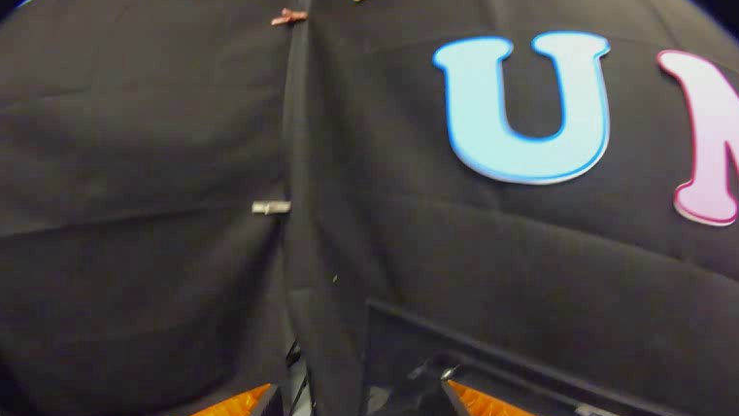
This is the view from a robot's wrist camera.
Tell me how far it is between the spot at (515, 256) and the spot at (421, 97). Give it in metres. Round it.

0.40m

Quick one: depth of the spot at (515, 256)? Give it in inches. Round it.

20in

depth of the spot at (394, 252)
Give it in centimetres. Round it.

70cm

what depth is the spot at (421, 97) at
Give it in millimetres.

628mm

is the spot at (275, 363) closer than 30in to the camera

no

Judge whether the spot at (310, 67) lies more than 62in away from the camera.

no

